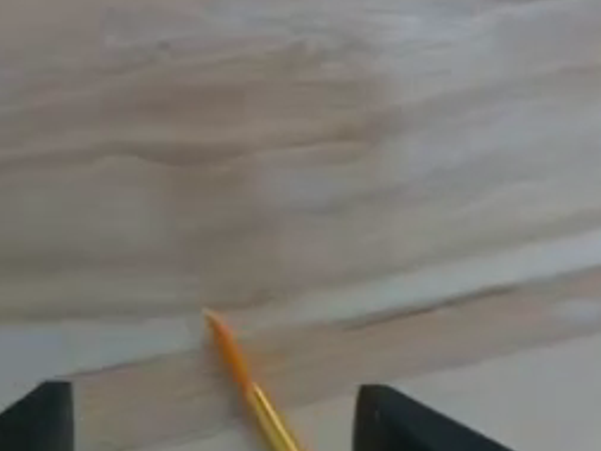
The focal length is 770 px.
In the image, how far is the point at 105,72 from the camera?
0.111 metres

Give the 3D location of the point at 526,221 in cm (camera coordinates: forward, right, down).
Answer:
(13.7, 3.6, 0.0)

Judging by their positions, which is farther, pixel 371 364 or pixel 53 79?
pixel 371 364

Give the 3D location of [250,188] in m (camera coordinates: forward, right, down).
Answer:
(0.121, -0.008, -0.006)

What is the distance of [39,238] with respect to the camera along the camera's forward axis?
0.371 ft

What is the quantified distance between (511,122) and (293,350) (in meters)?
0.050

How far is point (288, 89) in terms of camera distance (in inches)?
4.71

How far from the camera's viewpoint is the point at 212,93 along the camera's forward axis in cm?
11.6

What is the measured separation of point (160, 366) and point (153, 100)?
43mm

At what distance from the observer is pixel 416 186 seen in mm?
130

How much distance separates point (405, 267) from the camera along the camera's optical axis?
132 mm

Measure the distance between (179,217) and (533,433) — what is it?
0.255 feet

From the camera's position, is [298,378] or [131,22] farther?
[298,378]

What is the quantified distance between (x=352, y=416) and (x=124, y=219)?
0.150ft

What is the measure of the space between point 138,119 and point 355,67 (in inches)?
1.32

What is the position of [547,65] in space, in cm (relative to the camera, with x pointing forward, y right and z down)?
(13.1, 3.7, -2.4)

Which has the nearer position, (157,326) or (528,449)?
(157,326)

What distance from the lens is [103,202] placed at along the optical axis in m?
0.115

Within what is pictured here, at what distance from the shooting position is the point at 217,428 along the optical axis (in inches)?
5.10

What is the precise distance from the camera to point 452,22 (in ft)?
0.409
